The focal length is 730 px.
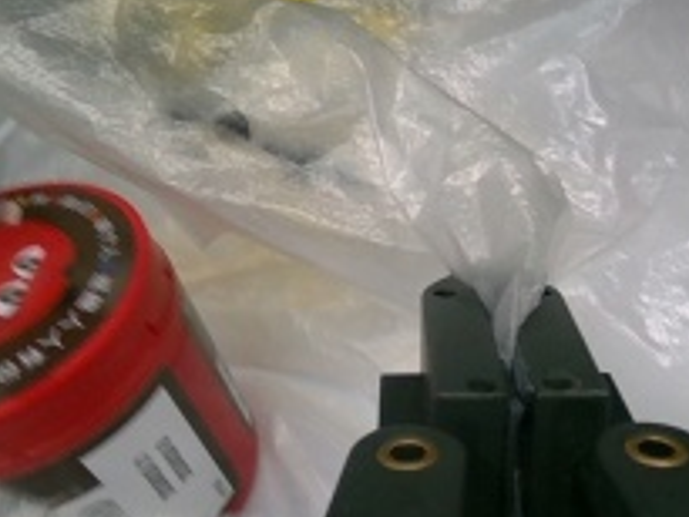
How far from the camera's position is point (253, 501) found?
18.1cm

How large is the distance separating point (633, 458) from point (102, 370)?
0.094 m

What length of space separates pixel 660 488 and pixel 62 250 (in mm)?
118

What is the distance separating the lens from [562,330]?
0.089 meters

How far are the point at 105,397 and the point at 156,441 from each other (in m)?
0.019

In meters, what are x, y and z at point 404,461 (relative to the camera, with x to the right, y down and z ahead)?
(0.006, 0.020, 0.072)

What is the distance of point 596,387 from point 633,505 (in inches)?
0.66

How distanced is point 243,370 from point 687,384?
0.380ft

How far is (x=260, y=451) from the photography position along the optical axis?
0.187 m

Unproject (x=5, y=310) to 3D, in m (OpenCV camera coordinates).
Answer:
(-0.060, 0.009, 0.136)

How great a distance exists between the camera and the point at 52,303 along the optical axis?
0.136 meters

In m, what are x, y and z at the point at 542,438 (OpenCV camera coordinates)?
(0.021, 0.019, 0.075)

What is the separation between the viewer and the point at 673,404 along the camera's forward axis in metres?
0.164

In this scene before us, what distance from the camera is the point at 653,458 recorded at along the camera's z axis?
0.068 metres

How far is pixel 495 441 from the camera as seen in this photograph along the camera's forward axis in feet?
0.252

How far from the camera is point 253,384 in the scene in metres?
0.202

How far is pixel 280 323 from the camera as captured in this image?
0.687 ft
